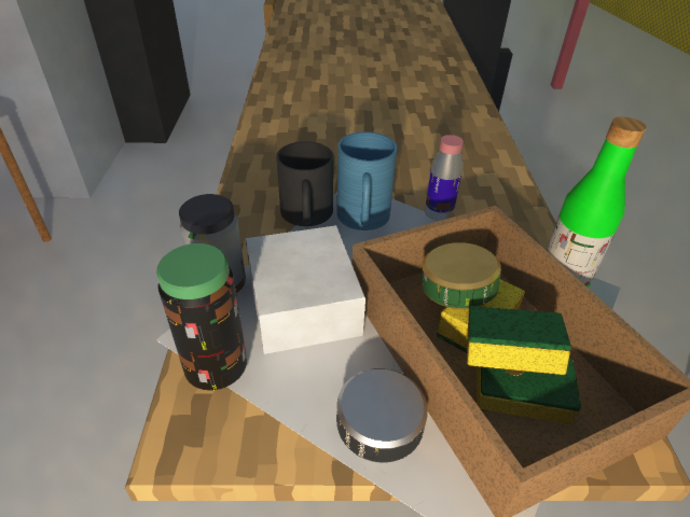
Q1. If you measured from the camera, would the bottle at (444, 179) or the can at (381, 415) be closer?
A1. the can

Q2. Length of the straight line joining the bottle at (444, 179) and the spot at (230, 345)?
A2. 38cm

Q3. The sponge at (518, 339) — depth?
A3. 47cm

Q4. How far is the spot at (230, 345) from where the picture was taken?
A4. 49cm

